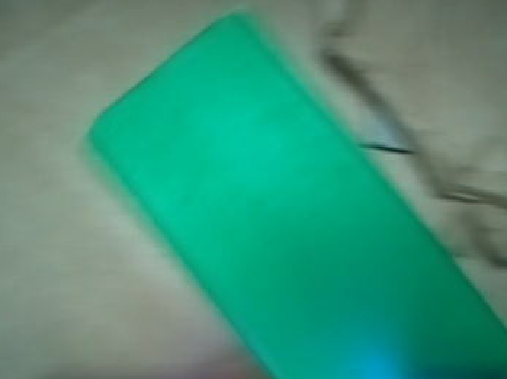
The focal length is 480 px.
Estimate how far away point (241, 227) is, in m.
0.062
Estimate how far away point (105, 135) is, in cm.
6.2
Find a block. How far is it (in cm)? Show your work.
Location: (292, 257)
Edges: (218, 310), (383, 178)
Apparent span = sqrt((383 - 218)^2 + (310 - 178)^2) = 211 px
True span: about 2.7 cm
Depth = focal length * true span / apparent span = 480 * 2.7 / 211 = 6.1 cm
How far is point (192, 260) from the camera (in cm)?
6.2
